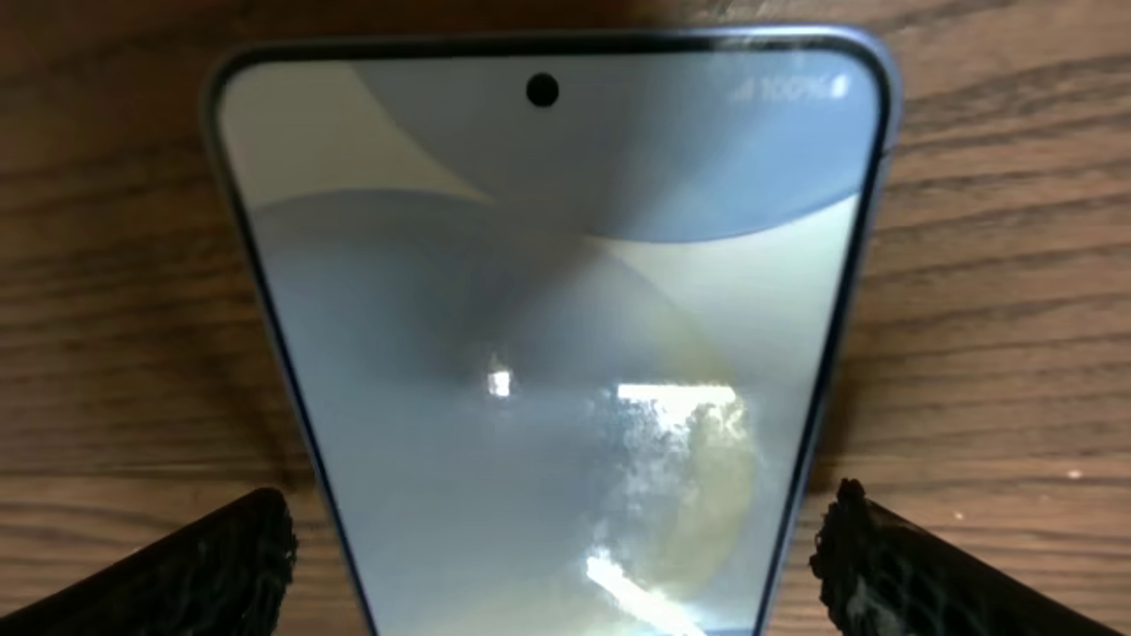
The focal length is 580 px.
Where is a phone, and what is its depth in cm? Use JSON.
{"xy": [555, 212], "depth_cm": 7.5}
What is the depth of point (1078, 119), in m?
0.070
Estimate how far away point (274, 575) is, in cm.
9.0
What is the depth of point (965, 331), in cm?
8.5
